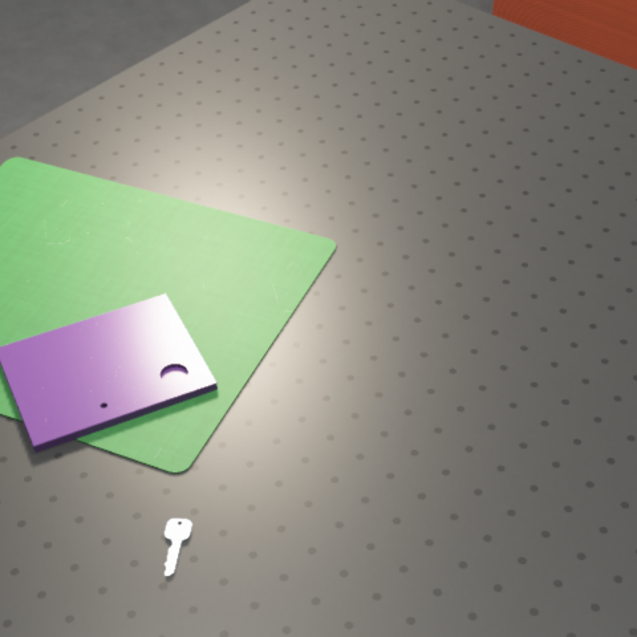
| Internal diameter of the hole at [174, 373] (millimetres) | 24 |
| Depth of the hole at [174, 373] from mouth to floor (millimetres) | 5 |
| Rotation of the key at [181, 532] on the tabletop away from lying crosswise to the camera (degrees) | 83 |
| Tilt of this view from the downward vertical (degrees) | 47 |
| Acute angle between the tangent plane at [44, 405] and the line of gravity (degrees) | 90 |
